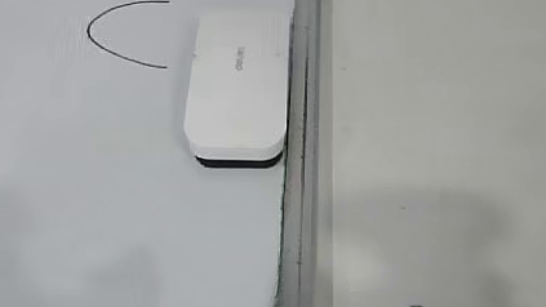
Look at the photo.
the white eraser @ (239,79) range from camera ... 0.40 metres
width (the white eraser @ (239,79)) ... 0.06 metres
